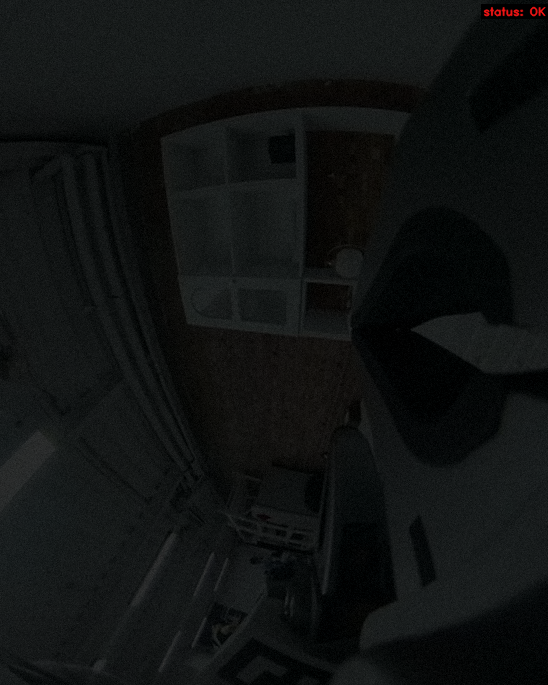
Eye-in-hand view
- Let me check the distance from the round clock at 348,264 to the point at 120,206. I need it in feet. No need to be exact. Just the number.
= 5
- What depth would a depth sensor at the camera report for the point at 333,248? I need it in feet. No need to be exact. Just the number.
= 4
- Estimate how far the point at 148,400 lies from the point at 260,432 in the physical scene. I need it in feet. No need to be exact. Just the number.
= 4
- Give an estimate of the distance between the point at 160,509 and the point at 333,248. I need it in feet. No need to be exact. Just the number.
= 11
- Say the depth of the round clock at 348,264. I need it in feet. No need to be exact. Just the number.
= 3
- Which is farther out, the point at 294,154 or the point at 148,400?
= point at 148,400
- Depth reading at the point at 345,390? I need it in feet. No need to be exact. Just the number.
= 5
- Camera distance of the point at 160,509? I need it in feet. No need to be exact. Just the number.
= 7
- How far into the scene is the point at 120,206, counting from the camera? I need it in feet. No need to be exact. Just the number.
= 4
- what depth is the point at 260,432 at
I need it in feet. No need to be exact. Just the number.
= 7
